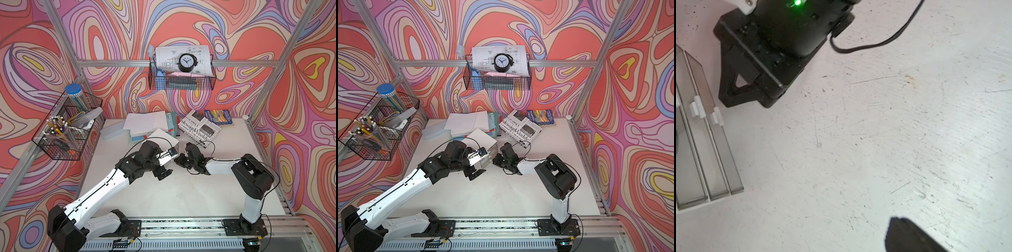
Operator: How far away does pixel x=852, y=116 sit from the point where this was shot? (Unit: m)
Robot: Looking through the camera, pixel x=852, y=116 is about 0.308 meters away.
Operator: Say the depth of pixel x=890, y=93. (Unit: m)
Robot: In this image, the depth of pixel x=890, y=93 is roughly 0.314 meters.
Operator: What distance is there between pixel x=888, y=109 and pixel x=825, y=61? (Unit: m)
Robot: Between pixel x=888, y=109 and pixel x=825, y=61, the distance is 0.081 meters.
